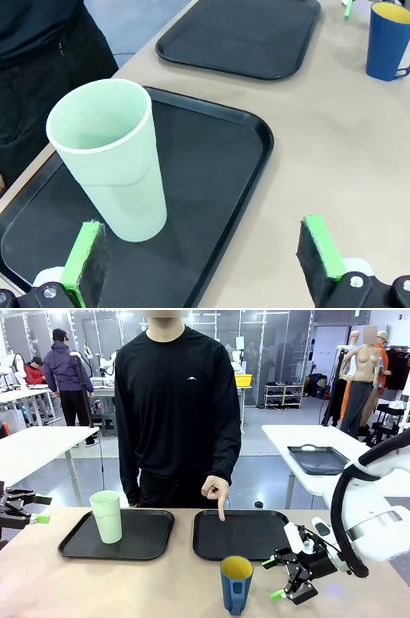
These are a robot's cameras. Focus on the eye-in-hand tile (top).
Q1. Who's closer to the camera, the spot at [67, 305] or the mint-green tumbler at [114, 156]?
A1. the spot at [67, 305]

Q2. Who's closer to the camera, the spot at [328, 7] or the spot at [59, 160]?
A2. the spot at [59, 160]

Q3. Who's closer to the camera, the spot at [182, 34] or the spot at [401, 34]?
A3. the spot at [401, 34]

Q4. How far back from the lens is the spot at [183, 29]?
A4. approx. 0.663 metres

Q5. What's the distance from my viewpoint to the spot at [279, 6]?
A5. approx. 0.711 metres

Q6. The spot at [401, 34] is how far from the mint-green tumbler at [114, 156]?
A6. approx. 0.453 metres

Q7. Q: distance between the spot at [328, 7] and the spot at [59, 160]?
A7. approx. 0.647 metres

